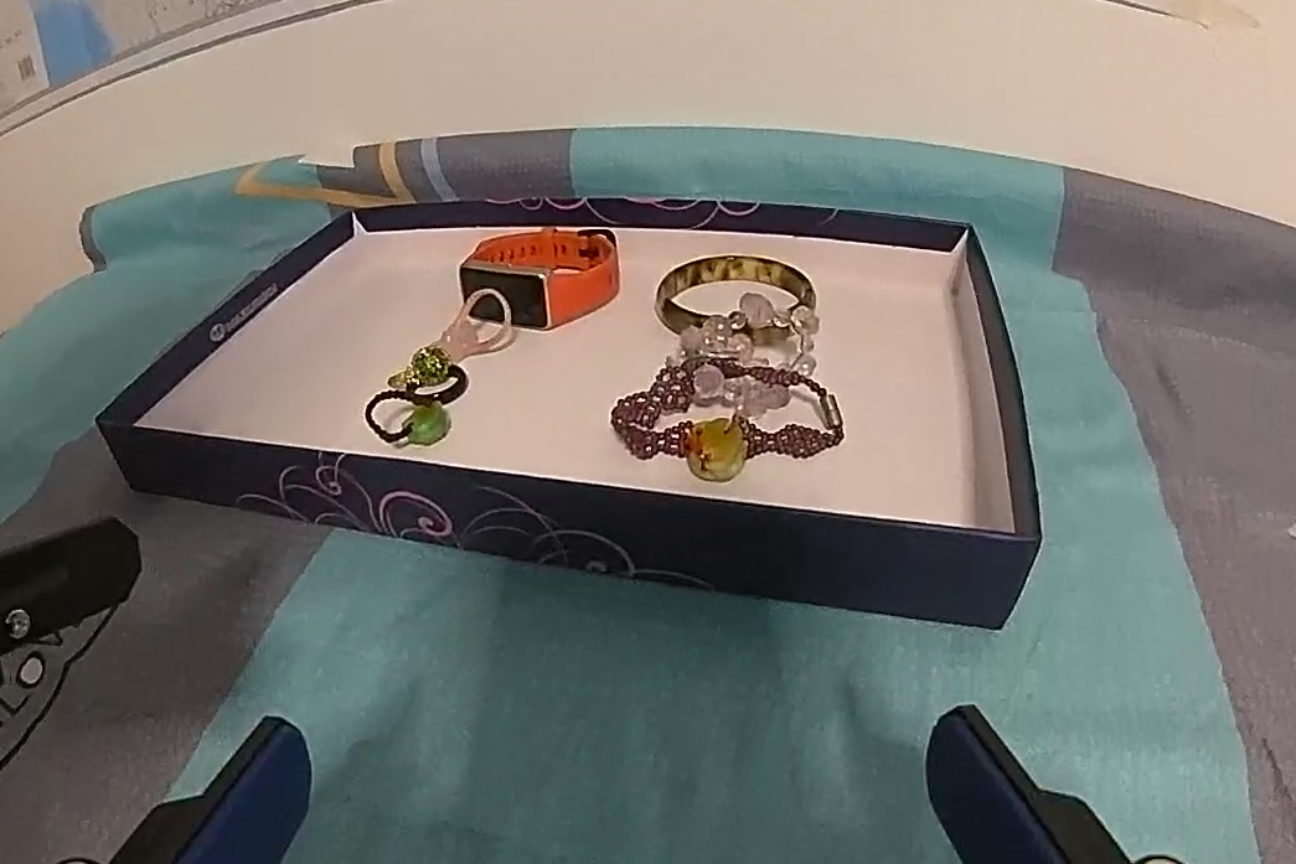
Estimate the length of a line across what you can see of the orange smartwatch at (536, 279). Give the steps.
Actual size ≈ 6.4 cm
Endpoints: (460, 279), (620, 279)
Size in the image = 620 − 460 = 160 px
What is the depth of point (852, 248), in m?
0.294
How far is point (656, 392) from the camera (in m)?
0.235
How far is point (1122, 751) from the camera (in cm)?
13.8
